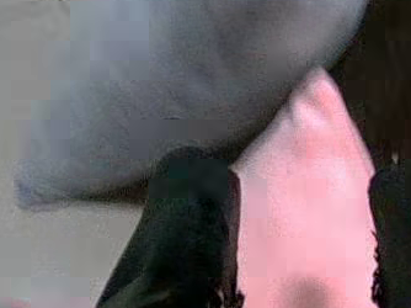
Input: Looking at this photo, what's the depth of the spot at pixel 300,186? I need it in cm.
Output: 23.9 centimetres
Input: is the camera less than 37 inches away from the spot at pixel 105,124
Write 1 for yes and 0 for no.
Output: 1
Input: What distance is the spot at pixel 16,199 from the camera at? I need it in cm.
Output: 51.7 centimetres
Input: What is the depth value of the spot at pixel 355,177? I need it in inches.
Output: 9.3 inches
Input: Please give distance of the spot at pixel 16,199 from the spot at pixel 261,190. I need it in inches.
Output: 13.5 inches
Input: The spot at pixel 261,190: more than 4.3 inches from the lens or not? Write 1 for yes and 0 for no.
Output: 1
